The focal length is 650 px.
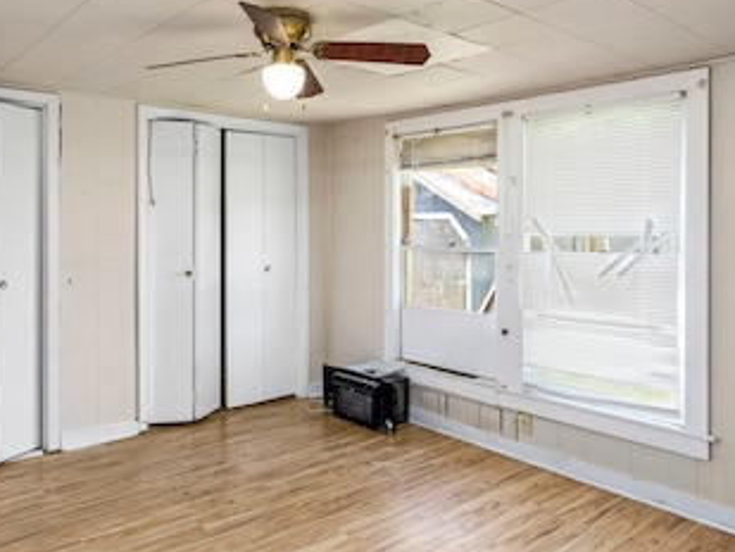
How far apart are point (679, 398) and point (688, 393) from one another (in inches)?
3.6

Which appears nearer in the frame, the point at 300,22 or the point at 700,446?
the point at 300,22

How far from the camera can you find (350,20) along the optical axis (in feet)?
8.59

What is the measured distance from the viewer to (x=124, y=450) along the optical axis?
14.0 feet

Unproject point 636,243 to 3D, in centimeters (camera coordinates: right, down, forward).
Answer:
(149, -20, 381)

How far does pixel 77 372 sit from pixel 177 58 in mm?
2255

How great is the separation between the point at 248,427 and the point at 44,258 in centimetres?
190

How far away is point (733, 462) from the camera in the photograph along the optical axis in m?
3.54

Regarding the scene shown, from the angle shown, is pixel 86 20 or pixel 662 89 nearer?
pixel 86 20

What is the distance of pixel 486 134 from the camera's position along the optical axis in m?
4.52

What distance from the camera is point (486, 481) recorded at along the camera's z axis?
4028mm

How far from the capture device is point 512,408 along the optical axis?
4.44m

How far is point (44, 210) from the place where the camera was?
4.03 meters

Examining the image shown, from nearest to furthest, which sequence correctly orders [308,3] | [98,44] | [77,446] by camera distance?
[308,3], [98,44], [77,446]

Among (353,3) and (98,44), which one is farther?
(98,44)

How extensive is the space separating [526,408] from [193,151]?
2951mm

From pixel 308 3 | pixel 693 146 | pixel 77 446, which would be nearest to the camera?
pixel 308 3

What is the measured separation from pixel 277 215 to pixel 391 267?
1065mm

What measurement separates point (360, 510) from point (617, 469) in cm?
152

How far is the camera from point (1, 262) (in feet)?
12.6

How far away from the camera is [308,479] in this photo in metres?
3.94

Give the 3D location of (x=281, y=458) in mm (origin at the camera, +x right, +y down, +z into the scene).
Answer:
(-577, 1159, 4260)

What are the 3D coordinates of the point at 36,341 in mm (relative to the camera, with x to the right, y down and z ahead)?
(-2165, 417, 4078)
